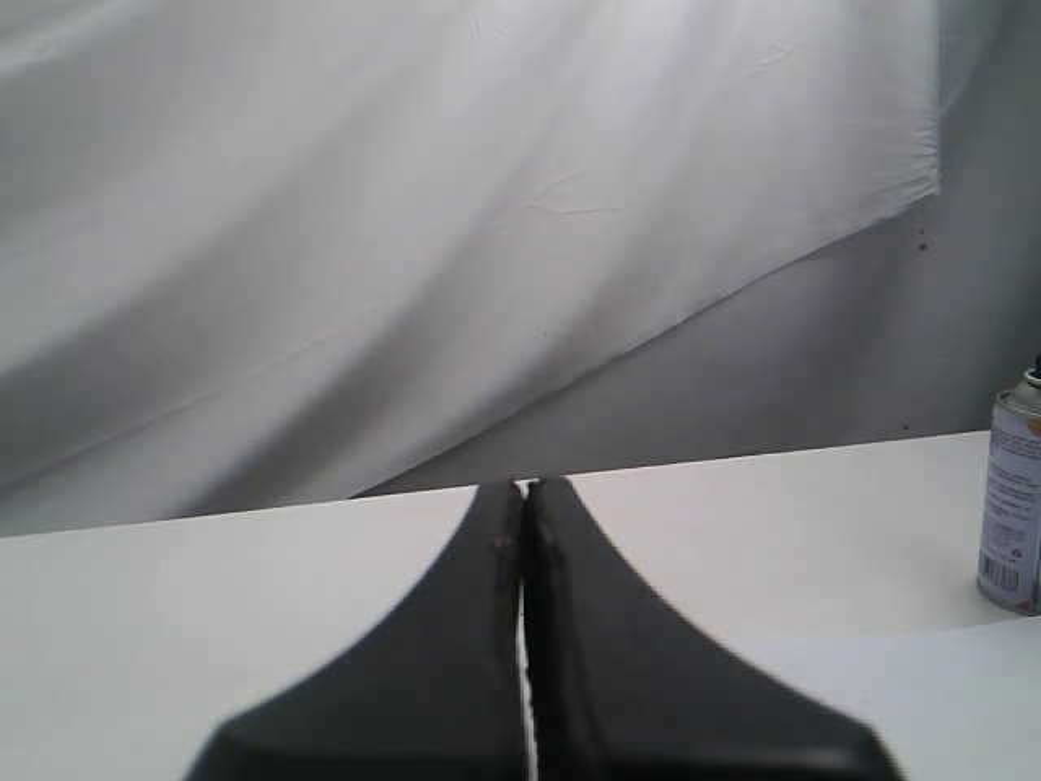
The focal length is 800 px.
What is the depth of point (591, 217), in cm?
90.6
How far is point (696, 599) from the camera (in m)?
0.54
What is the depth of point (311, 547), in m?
0.65
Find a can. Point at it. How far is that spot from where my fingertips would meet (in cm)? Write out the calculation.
Where the fingertips would meet: at (528, 567), depth ≈ 12.0 cm
Can: at (1015, 508), depth ≈ 50.6 cm
Forward = object depth − fingertip depth = 50.6 − 12.0 = 38.6 cm
Right of the fingertips ≈ 31.0 cm
Down from the fingertips ≈ 6.5 cm
Straight-line distance = √(forward² + right² + down²) = √(38.6² + 31.0² + 6.5²) = 49.9 cm
